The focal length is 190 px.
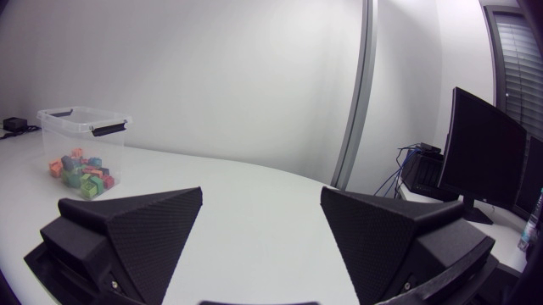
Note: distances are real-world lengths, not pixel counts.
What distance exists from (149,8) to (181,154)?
2.190ft

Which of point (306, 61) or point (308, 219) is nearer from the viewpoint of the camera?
point (308, 219)

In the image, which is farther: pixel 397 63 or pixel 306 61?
pixel 397 63

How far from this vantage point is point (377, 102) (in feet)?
3.15

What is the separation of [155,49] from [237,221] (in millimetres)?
717

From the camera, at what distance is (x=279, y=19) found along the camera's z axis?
73.1 centimetres

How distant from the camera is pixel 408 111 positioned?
105.5cm

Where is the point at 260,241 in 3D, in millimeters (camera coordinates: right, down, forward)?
(-6, 192, 340)

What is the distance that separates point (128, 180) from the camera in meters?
0.43

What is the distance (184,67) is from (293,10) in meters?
0.55

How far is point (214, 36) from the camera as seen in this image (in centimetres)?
68.6

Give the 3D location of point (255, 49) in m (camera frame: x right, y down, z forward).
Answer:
(-0.034, -0.391, 0.742)

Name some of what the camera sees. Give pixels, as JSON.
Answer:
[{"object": "container", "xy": [85, 114]}]

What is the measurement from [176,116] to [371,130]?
1006 mm

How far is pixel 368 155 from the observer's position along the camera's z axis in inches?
40.37

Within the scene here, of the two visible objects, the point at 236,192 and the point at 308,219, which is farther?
the point at 236,192

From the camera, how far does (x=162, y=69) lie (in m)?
0.66

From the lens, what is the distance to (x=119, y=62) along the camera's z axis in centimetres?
59.7
